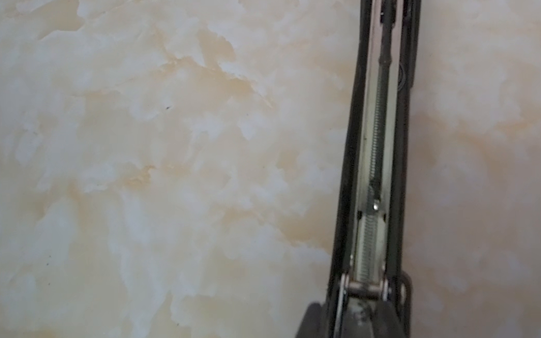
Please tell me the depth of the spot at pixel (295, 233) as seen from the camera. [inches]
6.1 in
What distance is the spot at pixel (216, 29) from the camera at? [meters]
0.195 m
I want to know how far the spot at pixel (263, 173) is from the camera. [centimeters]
16.6 cm
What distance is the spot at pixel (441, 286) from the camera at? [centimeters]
12.8 cm
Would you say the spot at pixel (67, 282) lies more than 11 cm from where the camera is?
yep
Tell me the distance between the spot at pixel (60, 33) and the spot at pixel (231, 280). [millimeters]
180 mm
